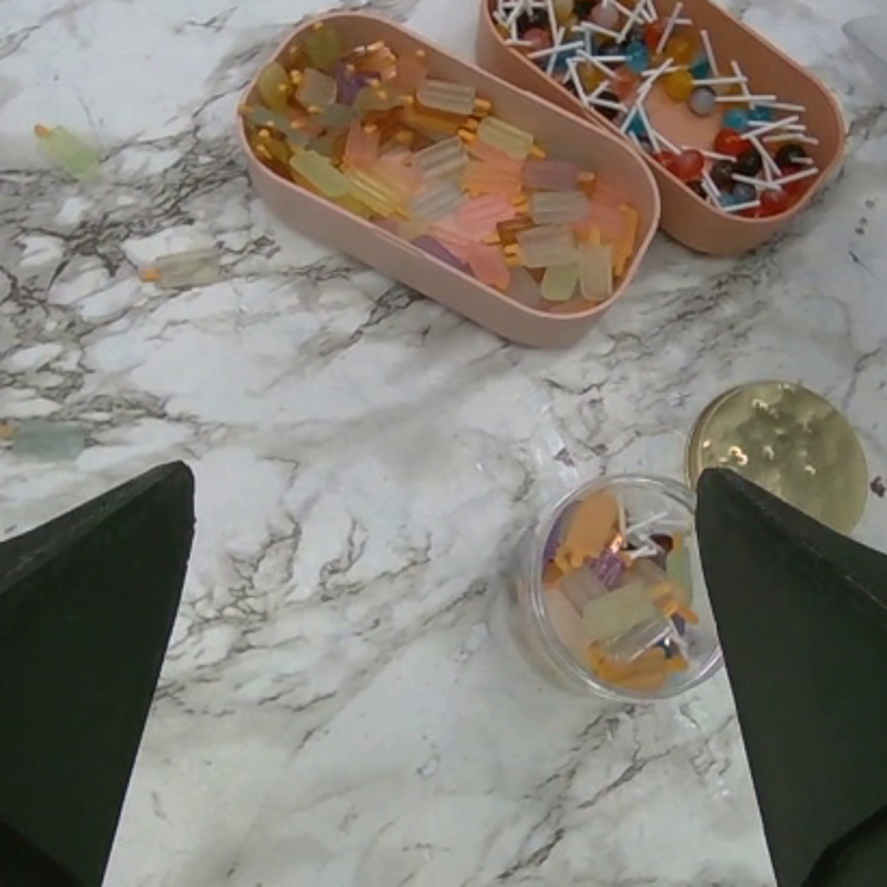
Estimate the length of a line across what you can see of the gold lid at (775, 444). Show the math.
True size ≈ 8.5 cm
Opposite edges: (695, 420), (869, 473)
Size in the image = √((869 - 695)² + (473 - 420)²) = 182 px
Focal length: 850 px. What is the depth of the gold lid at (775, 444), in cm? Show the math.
Depth = focal length × true size / size in the image = 850 × 8.5 / 182 = 39.7 cm
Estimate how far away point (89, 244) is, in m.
0.385
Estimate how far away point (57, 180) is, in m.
0.393
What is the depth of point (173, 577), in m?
0.139
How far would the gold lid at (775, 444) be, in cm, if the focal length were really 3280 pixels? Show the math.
Depth = focal length × true size / size in the image = 3280 × 8.5 / 182 = 153.2 cm
